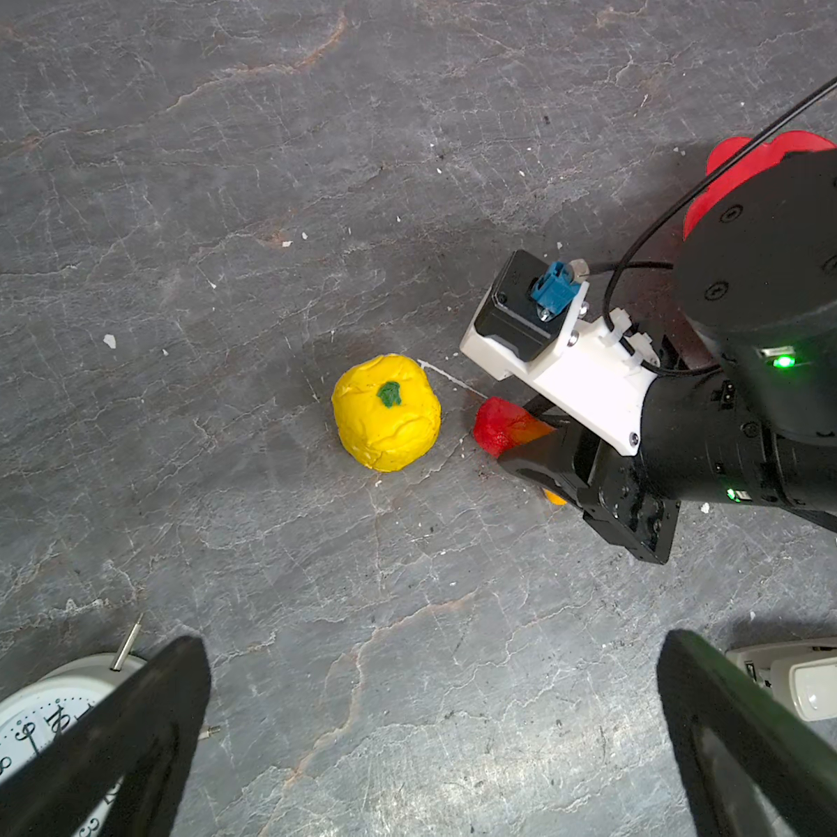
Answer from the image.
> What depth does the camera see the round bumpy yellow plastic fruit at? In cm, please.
25.8 cm
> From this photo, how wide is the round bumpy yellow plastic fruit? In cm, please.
5.7 cm
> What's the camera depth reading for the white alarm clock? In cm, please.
21.3 cm
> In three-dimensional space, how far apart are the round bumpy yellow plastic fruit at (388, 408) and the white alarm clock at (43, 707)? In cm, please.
20.3 cm
